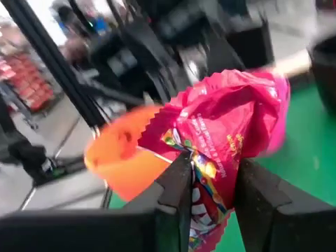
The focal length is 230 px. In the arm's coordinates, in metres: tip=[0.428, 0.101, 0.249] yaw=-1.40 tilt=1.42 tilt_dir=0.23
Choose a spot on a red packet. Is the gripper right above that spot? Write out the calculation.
Red packet: at (204, 174)
Going straight down, the gripper lands at: (208, 163)
Offset right in the picture ≈ 0.001 m
Offset up in the picture ≈ -0.018 m
Picture right, in the arm's axes = (cos(yaw), sin(yaw)) = (cos(-1.40), sin(-1.40)) = (0.170, -0.985)
Picture up, in the arm's axes = (-sin(yaw), cos(yaw)) = (0.985, 0.170)
Move = offset right · picture right + offset up · picture up = 0.001 · (0.170, -0.985) + (-0.018) · (0.985, 0.170) = (-0.018, -0.004) m
Target = tip + move = (0.428, 0.101) + (-0.018, -0.004) = (0.410, 0.097) m
Length of the move = √((-0.018)² + (-0.004)²) = 0.018 m
Lined up (within 0.02 m)? 0.018 < 0.02, so yes
